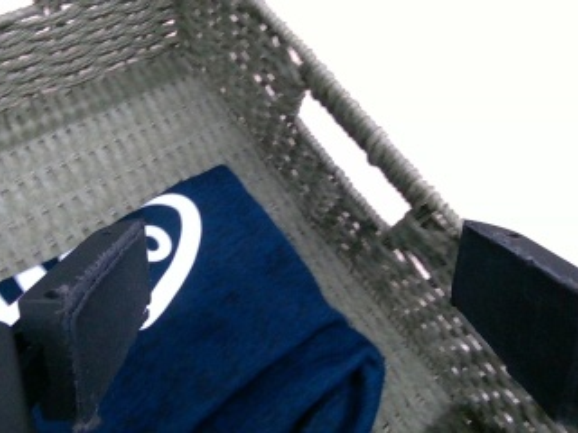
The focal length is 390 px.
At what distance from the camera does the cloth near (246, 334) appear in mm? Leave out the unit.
207

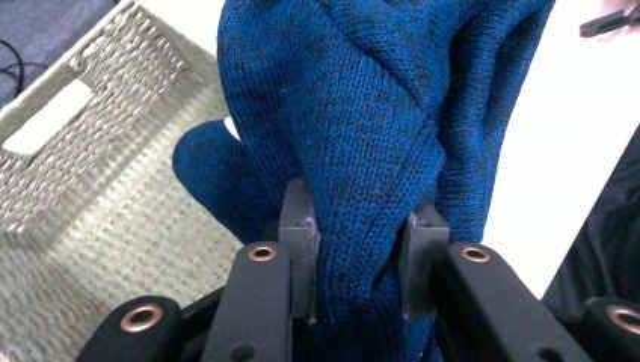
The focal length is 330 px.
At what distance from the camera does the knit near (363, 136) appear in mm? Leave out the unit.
81

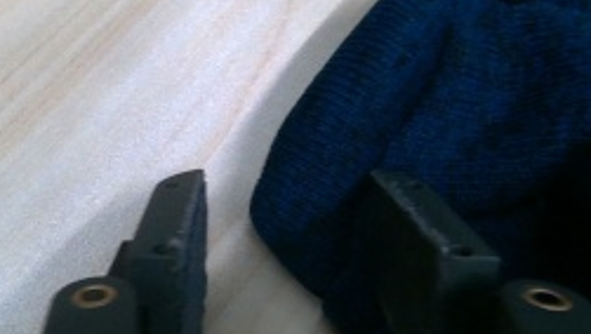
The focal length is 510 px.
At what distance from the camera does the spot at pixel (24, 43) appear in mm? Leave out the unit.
118

